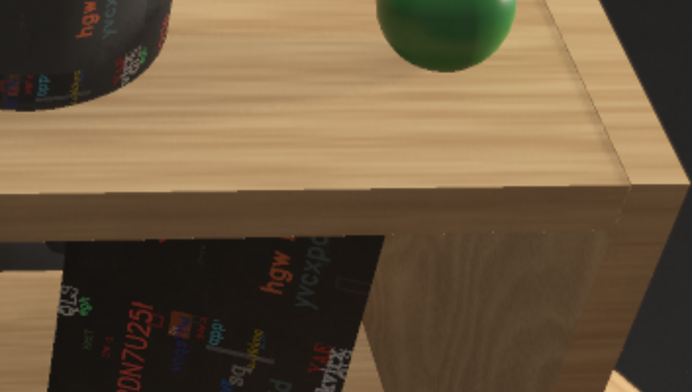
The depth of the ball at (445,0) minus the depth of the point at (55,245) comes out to -0.382 m.
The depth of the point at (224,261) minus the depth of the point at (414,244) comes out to -0.145 m.
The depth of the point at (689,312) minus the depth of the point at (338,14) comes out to 1.768 m.
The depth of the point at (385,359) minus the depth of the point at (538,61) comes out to 0.179 m.
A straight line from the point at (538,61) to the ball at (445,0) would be 0.052 m long.
